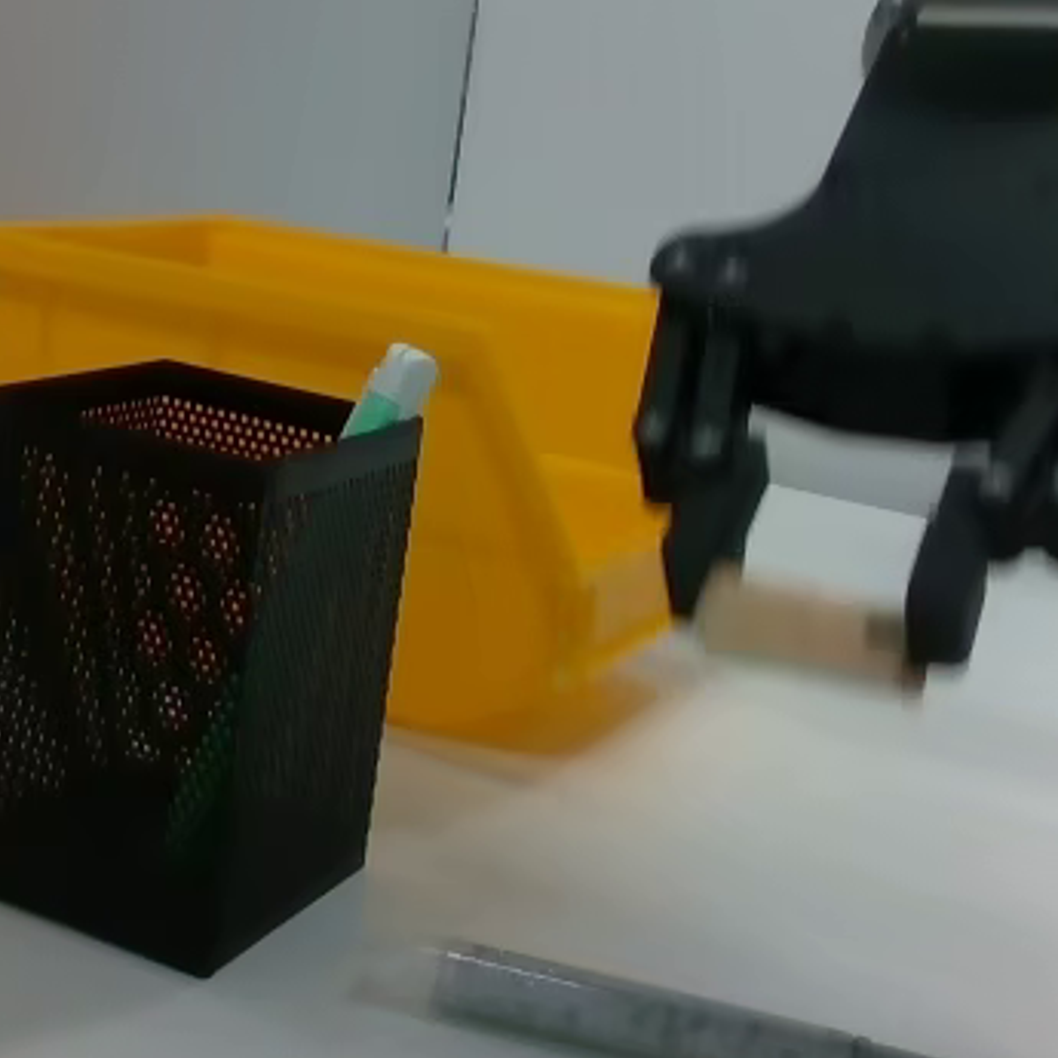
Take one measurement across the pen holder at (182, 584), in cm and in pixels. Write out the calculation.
True span ≈ 13.5 cm
Edge pixels: (129, 950), (205, 372)
Span in pixels = sqrt((205 - 129)^2 + (950 - 372)^2) = 583 px
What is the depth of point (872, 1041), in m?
0.391
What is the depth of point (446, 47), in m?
0.969
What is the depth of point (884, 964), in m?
0.426
